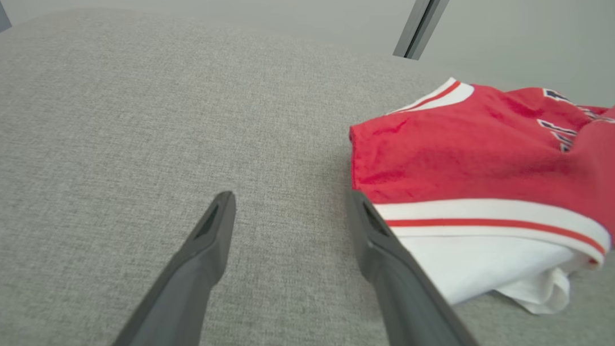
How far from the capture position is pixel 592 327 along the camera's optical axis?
0.137 meters

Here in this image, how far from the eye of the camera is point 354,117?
0.223 metres

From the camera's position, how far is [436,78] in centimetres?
32.1

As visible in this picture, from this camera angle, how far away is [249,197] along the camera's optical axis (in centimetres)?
15.0

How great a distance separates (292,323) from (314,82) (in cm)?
20.2

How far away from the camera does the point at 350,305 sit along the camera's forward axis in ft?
0.404

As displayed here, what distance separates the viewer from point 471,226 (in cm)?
12.5

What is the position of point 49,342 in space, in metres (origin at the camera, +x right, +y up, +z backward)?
(-0.094, -0.062, -0.093)

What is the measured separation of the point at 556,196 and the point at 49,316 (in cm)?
22.0

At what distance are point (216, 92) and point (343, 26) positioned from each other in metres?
0.527

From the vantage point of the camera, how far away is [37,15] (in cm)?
62.6

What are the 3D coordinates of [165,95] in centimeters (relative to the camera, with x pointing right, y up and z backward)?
(-10.3, 5.6, -20.0)

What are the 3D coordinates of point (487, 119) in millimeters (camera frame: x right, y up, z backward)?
(97, 29, -151)

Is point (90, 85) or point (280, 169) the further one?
point (90, 85)

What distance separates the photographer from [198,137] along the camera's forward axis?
175 millimetres

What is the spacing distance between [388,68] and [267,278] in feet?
0.909

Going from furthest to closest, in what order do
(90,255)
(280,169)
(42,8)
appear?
(42,8)
(280,169)
(90,255)

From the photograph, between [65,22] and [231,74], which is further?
[65,22]

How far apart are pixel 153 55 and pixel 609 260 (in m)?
0.367

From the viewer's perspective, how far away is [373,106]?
0.240 m

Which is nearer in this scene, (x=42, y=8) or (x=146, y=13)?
(x=146, y=13)

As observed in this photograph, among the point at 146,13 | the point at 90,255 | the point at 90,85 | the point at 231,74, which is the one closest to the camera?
the point at 90,255

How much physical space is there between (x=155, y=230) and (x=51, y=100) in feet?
0.448
